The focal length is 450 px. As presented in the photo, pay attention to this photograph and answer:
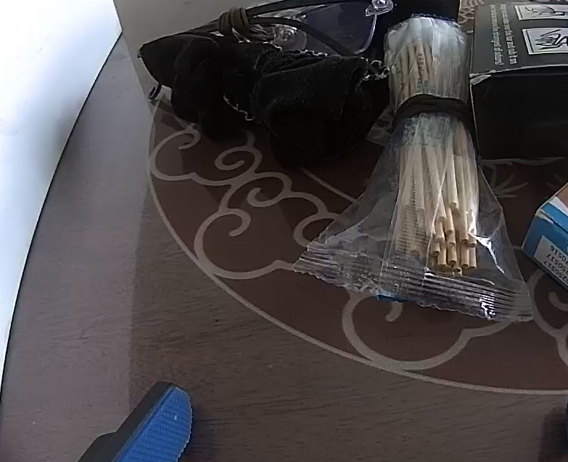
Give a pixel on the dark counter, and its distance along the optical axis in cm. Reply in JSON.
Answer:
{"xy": [387, 447], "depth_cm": 10.2}

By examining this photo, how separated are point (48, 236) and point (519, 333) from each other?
0.182 m

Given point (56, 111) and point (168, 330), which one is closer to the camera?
point (168, 330)

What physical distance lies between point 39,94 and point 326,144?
14.5 centimetres

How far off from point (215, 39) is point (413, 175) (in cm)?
9.7

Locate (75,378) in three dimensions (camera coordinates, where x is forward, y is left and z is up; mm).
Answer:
(130, 70, -46)

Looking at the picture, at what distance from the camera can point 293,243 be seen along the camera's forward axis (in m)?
0.148

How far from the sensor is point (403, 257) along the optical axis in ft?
0.379

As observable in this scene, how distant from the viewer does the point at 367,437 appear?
105 mm

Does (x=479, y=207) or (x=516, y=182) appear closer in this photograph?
(x=479, y=207)

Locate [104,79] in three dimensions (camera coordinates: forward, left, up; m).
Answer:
(0.256, 0.116, 0.094)

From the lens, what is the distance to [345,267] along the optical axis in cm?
13.1

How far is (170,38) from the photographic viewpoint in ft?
0.565

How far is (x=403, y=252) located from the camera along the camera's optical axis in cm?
11.6

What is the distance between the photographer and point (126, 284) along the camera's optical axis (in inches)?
5.88

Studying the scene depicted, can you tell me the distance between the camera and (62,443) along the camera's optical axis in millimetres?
116

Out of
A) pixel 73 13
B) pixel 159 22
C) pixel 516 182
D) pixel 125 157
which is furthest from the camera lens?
pixel 159 22

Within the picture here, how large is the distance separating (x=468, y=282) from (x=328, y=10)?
0.119 metres
